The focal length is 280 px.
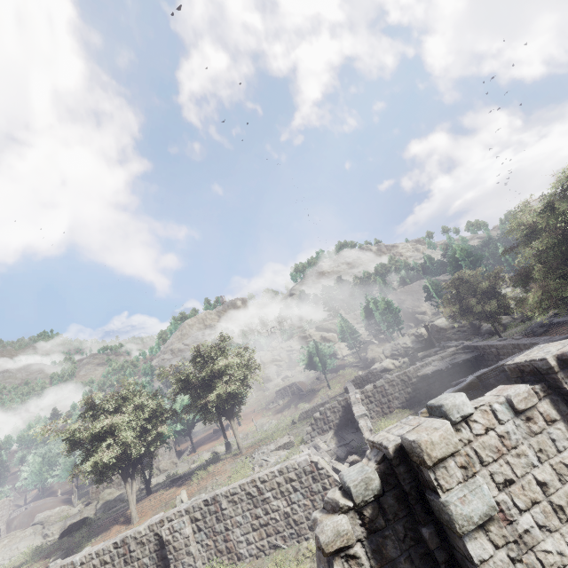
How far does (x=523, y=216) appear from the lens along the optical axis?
52.1ft

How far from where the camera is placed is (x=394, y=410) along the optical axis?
21.5 metres

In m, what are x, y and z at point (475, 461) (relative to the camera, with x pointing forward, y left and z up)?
(5.87, -3.95, -3.68)

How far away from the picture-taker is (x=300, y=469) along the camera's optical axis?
518 inches

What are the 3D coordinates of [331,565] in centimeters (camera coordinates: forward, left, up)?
(521, -87, -517)

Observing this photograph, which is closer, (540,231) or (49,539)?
(540,231)

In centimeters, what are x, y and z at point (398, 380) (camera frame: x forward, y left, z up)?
(2197, -882, -745)

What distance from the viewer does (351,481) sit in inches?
220

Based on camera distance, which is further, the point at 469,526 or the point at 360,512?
the point at 360,512

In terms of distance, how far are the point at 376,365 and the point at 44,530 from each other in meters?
50.8

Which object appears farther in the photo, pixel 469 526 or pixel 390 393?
pixel 390 393

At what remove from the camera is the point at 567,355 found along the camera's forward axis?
6.30 metres

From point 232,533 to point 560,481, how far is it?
13.2 m

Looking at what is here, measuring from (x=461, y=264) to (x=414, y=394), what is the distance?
4558 centimetres

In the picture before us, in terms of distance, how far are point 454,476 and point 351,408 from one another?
18176mm

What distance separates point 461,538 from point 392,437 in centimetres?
183

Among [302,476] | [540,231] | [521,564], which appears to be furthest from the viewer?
[540,231]

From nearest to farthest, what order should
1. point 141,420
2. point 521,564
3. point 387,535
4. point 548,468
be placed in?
point 521,564, point 387,535, point 548,468, point 141,420

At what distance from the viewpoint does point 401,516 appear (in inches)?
216

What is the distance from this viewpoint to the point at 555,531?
5477 mm

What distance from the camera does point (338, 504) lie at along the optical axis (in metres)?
5.52

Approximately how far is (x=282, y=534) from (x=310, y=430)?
9.83m

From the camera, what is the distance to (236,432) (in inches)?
1047
